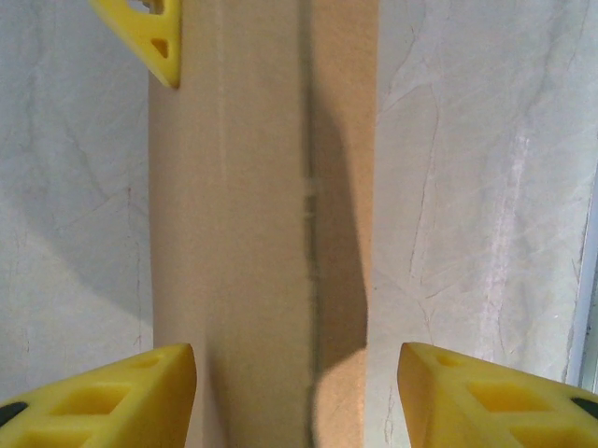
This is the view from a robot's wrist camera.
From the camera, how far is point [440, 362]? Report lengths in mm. Approximately 78 millimetres.
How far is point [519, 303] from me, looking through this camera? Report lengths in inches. Approximately 8.2 inches.
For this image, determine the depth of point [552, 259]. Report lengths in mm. Approximately 208 millimetres.
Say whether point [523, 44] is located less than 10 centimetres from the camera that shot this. Nope.
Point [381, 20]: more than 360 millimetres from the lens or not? Nope.
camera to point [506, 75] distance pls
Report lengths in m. Approximately 0.216 metres.
